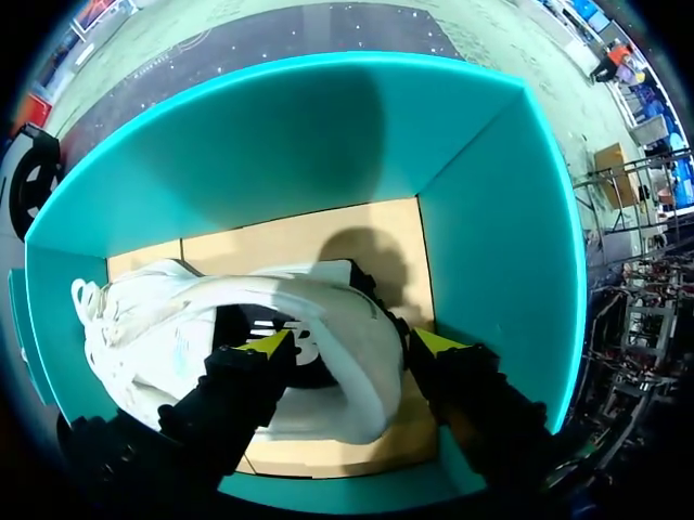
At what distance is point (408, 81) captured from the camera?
5.2 centimetres

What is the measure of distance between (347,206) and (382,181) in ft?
0.151

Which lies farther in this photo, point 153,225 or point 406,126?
point 153,225

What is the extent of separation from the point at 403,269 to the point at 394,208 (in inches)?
1.91

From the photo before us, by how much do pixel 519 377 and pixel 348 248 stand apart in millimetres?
143

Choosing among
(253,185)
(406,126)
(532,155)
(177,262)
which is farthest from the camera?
(177,262)

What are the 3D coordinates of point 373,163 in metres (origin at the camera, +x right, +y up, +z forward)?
(0.012, 0.043, 0.107)

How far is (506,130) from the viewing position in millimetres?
66

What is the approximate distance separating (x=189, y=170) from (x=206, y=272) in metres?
0.120

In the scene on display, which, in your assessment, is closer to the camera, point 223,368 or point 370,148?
point 223,368

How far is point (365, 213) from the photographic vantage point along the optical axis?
176 mm

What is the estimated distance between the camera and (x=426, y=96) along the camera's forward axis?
6.0 centimetres

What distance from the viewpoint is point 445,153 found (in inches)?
4.10

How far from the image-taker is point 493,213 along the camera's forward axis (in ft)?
0.294

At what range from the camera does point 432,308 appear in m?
0.176

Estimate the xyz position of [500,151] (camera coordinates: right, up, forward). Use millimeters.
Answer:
(63, 41, 74)

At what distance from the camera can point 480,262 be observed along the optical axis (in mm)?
106

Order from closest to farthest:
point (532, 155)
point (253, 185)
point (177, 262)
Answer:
point (532, 155) < point (253, 185) < point (177, 262)

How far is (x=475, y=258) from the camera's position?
0.111m

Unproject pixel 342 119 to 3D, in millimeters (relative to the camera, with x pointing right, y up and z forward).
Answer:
(-2, 44, 69)

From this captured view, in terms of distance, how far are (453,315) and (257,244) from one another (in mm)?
156

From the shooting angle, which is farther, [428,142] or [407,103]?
[428,142]

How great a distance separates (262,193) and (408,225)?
11.3 cm
